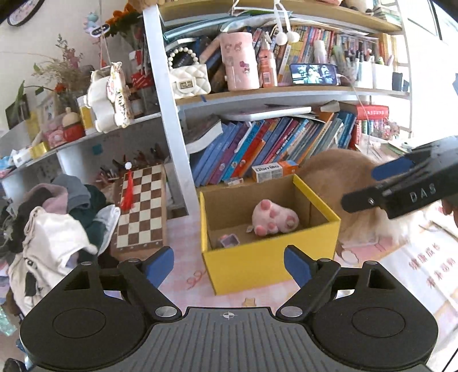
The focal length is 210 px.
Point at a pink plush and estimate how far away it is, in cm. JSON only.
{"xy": [273, 217], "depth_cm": 46.8}
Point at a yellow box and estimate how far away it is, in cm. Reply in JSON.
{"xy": [266, 262], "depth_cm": 34.4}
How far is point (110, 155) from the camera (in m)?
0.791
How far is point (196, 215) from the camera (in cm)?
62.8
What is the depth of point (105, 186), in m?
0.703
